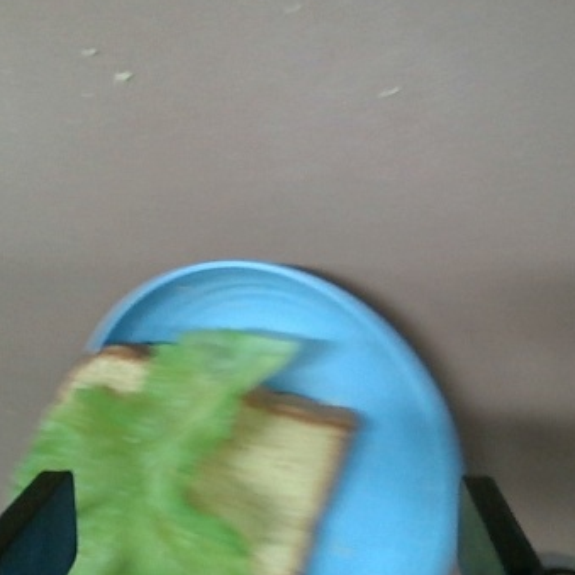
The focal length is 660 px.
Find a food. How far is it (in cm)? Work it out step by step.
Location: (262, 553)
Edge pixels: (45, 422), (318, 520)
Apparent size = √((318 - 45)² + (520 - 422)²) = 290 px
True size ≈ 13.4 cm
Distance = focal length × true size / apparent size = 660 × 13.4 / 290 = 30.5 cm
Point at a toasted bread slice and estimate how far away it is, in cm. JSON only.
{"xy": [287, 496], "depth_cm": 29.0}
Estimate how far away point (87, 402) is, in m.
0.30
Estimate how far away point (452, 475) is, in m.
0.29
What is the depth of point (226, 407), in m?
0.28
